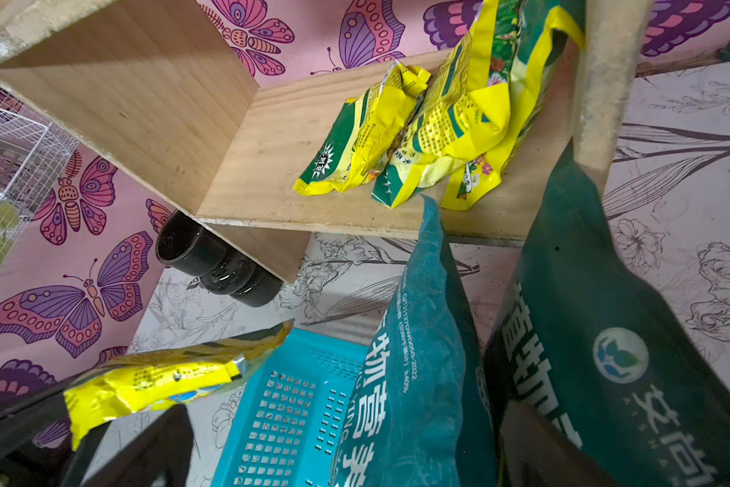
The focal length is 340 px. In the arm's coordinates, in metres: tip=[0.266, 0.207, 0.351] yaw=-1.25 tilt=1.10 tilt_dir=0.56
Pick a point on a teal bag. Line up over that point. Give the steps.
Teal bag: pixel (413, 469)
Where the gripper would land: (420, 442)
Gap right in the image ≈ -0.004 m
Gap up in the image ≈ -0.009 m
Image right, in the arm's axes = (cos(yaw), sin(yaw)) = (cos(-1.25), sin(-1.25)) = (0.315, -0.949)
Image up, in the arm's axes = (-sin(yaw), cos(yaw)) = (0.949, 0.315)
Move = gap right × image right + gap up × image up = -0.004 × (0.315, -0.949) + (-0.009) × (0.949, 0.315) = (-0.010, 0.001) m
New position = tip + move = (0.266, 0.207) + (-0.010, 0.001) = (0.256, 0.208) m
Length of the move = √((-0.010)² + 0.001²) = 0.010 m
Lined up already (within 0.02 m)? 0.010 < 0.02, so yes
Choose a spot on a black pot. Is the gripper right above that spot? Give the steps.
Black pot: pixel (192, 248)
Where the gripper would land: (420, 442)
Gap right in the image ≈ -0.301 m
Gap up in the image ≈ 0.213 m
Image right, in the arm's axes = (cos(yaw), sin(yaw)) = (cos(-1.25), sin(-1.25)) = (0.315, -0.949)
Image up, in the arm's axes = (-sin(yaw), cos(yaw)) = (0.949, 0.315)
Move = gap right × image right + gap up × image up = -0.301 × (0.315, -0.949) + 0.213 × (0.949, 0.315) = (0.107, 0.353) m
New position = tip + move = (0.266, 0.207) + (0.107, 0.353) = (0.373, 0.560) m
Length of the move = √(0.107² + 0.353²) = 0.369 m
Lined up (within 0.02 m)? 0.369 ≥ 0.02, so no
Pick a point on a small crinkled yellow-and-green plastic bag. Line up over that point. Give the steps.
Small crinkled yellow-and-green plastic bag: pixel (373, 116)
Where the gripper would land: (420, 442)
Gap right in the image ≈ -0.007 m
Gap up in the image ≈ 0.182 m
Image right, in the arm's axes = (cos(yaw), sin(yaw)) = (cos(-1.25), sin(-1.25)) = (0.315, -0.949)
Image up, in the arm's axes = (-sin(yaw), cos(yaw)) = (0.949, 0.315)
Move = gap right × image right + gap up × image up = -0.007 × (0.315, -0.949) + 0.182 × (0.949, 0.315) = (0.171, 0.064) m
New position = tip + move = (0.266, 0.207) + (0.171, 0.064) = (0.437, 0.271) m
Length of the move = √(0.171² + 0.064²) = 0.183 m
Lined up already (within 0.02 m)? 0.183 ≥ 0.02, so no
